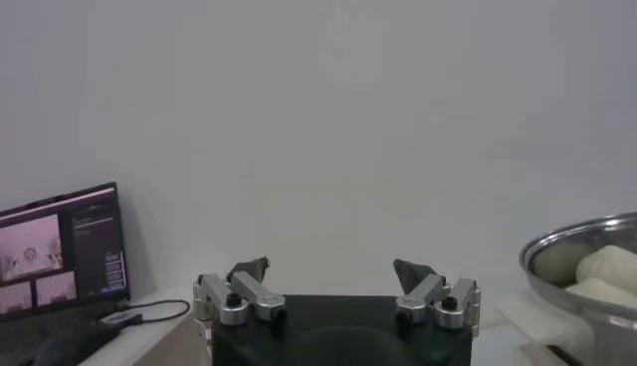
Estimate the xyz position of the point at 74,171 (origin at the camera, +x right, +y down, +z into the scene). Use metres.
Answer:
(-0.537, -0.028, 0.708)

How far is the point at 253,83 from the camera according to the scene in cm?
66.2

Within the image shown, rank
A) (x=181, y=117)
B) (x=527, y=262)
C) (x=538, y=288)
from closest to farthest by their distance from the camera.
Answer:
1. (x=538, y=288)
2. (x=527, y=262)
3. (x=181, y=117)

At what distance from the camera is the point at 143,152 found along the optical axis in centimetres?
69.0

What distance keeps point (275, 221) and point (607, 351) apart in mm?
523

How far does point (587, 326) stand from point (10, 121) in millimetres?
1042

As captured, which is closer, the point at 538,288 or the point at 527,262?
the point at 538,288

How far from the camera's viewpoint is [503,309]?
1.051ft

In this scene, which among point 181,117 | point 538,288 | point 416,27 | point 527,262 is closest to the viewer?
point 538,288

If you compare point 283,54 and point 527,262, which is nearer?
point 527,262

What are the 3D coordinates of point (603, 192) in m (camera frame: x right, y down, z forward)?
(0.523, 0.015, 0.598)

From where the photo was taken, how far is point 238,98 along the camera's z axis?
666mm

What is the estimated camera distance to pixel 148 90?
0.684 meters

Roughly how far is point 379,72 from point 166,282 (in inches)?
24.39

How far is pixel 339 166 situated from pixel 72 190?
0.589 m

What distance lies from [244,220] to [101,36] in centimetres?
49.9

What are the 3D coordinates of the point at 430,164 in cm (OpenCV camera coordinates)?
(21.4, -3.8, 63.4)

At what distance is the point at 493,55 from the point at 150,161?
718 mm

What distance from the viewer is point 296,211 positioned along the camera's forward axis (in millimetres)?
662

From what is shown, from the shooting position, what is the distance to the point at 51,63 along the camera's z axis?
27.68 inches

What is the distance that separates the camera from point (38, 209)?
2.266 feet

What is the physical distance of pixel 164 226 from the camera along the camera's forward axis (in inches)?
27.22
